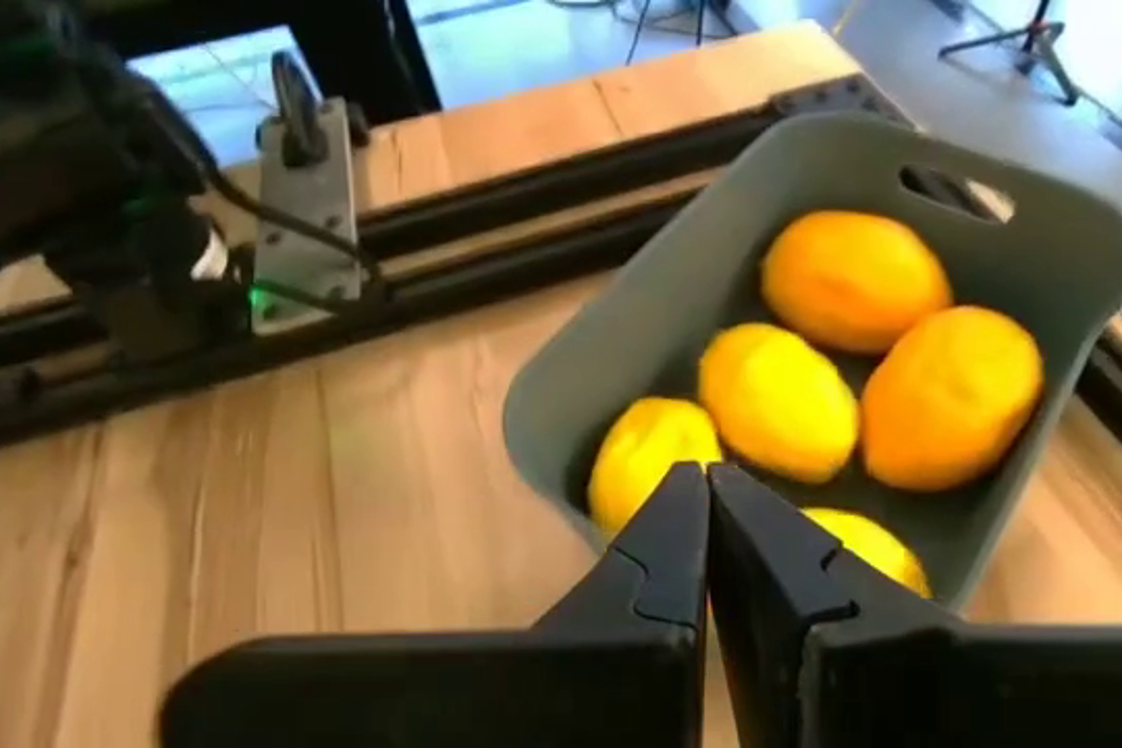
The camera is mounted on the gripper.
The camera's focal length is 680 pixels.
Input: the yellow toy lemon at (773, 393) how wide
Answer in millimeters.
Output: About 63 mm.
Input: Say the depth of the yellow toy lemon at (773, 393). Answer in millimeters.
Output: About 233 mm.
